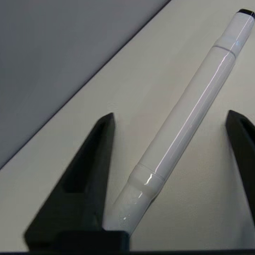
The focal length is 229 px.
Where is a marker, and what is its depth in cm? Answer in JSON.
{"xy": [194, 106], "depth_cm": 12.1}
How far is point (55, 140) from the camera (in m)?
0.134
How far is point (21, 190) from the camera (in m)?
0.125
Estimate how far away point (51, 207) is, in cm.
7.5
